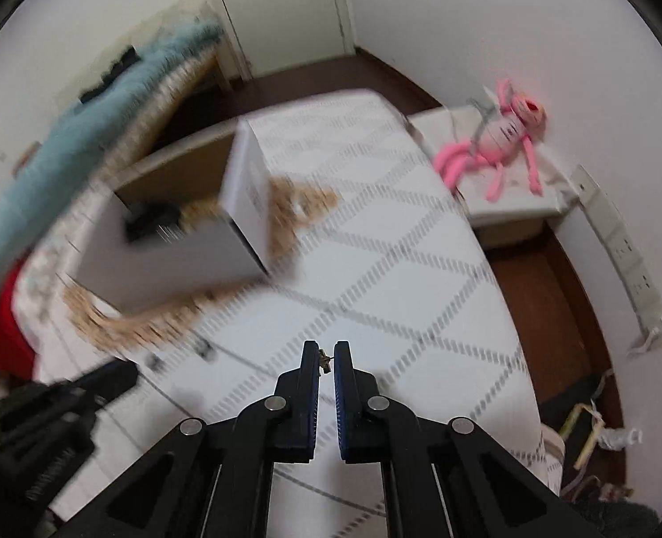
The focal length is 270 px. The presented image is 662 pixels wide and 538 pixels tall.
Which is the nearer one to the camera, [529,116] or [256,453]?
[256,453]

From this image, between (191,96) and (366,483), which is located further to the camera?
(191,96)

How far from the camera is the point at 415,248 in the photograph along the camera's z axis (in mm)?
198

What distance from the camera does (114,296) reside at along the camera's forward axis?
19.6 centimetres

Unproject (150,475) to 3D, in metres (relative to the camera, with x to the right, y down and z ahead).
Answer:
(-0.042, 0.047, 0.039)

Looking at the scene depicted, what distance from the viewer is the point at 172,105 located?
837mm

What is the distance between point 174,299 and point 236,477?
0.677 feet

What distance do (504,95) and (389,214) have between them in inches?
25.37

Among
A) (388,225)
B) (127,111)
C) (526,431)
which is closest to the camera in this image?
(526,431)

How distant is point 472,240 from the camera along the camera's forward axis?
0.635 ft

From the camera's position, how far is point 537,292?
58.4 cm

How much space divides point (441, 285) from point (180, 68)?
4.804 ft

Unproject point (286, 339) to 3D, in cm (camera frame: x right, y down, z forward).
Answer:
(-3.0, 4.7, 17.8)

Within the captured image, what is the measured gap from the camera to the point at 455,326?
162 millimetres

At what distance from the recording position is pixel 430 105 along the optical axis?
41.69 inches

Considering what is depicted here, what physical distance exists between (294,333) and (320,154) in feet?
0.635

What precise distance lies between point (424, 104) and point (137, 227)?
1.341 metres

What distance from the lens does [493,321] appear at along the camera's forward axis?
158 mm

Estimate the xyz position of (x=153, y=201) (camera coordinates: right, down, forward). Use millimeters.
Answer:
(-198, -77, 253)

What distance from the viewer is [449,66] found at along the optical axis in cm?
76.1

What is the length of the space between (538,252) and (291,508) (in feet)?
2.785

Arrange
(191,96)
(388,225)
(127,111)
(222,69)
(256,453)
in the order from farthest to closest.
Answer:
(191,96), (222,69), (127,111), (388,225), (256,453)

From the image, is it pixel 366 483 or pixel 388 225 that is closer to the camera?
pixel 366 483
